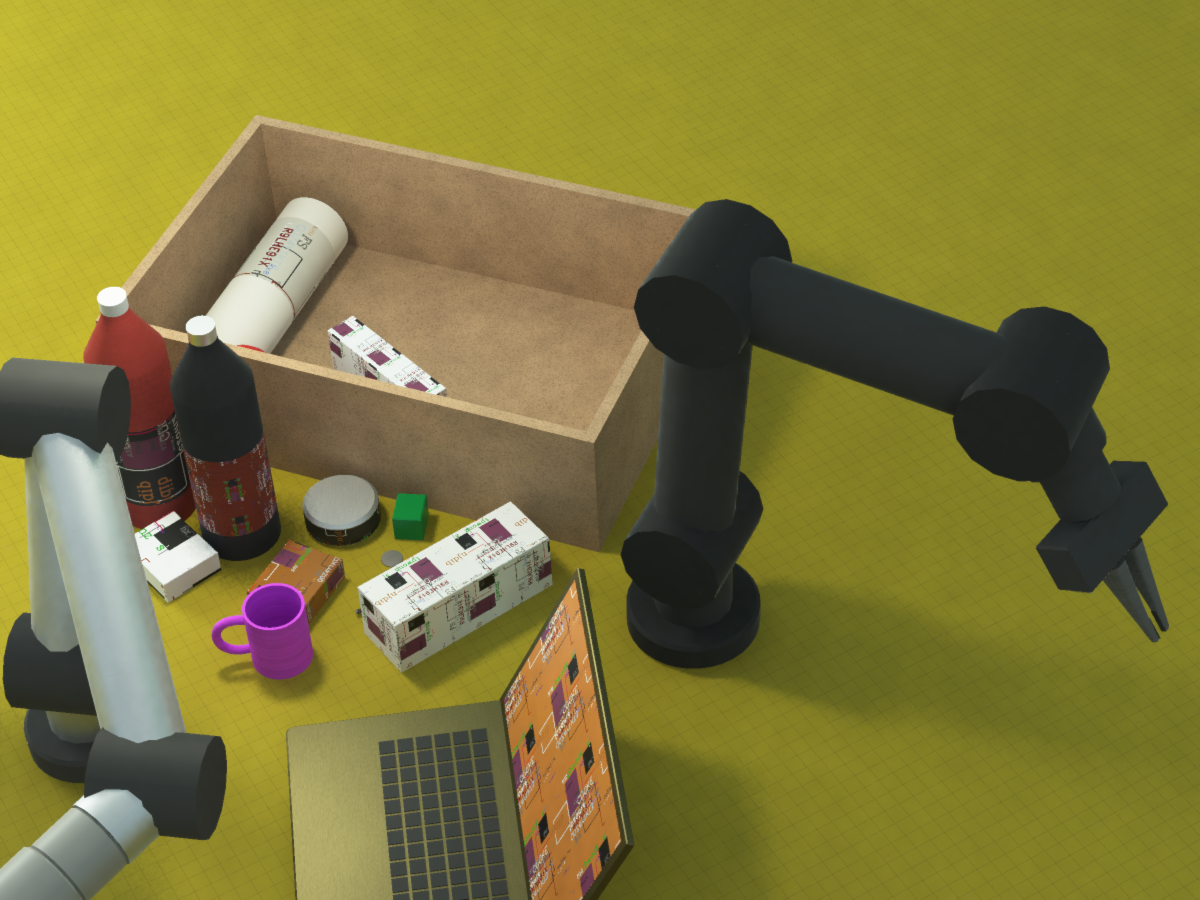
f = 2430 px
Operator: From where this photo was taken, how far away is the laptop at pixel [470, 787]? (in m) Tell me briefly.
Robot: About 2.44 meters.
Operator: How far does the bottle at pixel [224, 446] lie from the point of view of this shot? (in m) Tell me briefly.
Robot: Depth: 2.56 meters.
Operator: how far away is the box at pixel [304, 574] from the camera in this shot
(in m) Tell me briefly.
Robot: It's roughly 2.63 meters from the lens.
Operator: how far between the box at pixel [304, 574] and the surface at [343, 189]
(in m) Tell me briefly.
Robot: 0.59 meters or so.
Operator: So which is further, the surface at [4, 458] or the surface at [917, 392]? Tell me briefly.
Robot: That's the surface at [4, 458].
